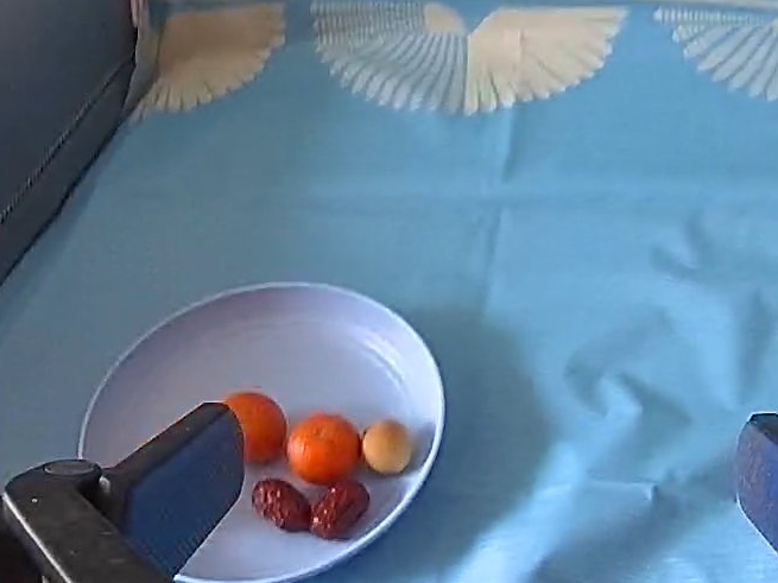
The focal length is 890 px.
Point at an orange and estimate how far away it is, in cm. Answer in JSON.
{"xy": [323, 448], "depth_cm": 41.4}
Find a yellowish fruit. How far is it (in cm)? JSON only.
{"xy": [383, 443], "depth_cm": 41.9}
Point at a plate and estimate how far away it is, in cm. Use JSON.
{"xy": [310, 347], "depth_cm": 49.1}
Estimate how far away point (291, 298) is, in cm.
50.4
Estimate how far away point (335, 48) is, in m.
0.745
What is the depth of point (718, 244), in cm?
53.3
